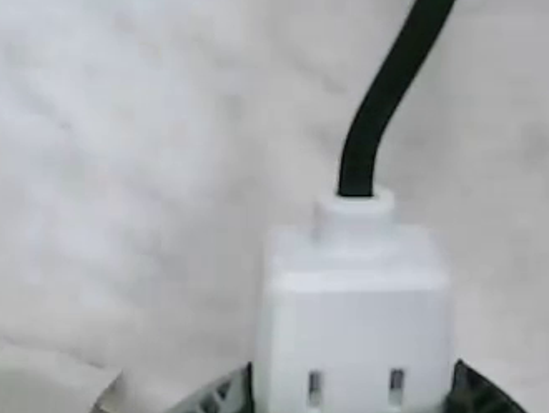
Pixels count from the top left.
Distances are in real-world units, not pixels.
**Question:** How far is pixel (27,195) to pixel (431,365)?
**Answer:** approximately 9.0 cm

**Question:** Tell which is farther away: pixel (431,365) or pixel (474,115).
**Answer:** pixel (474,115)

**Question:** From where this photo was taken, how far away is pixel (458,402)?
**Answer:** approximately 11.0 cm

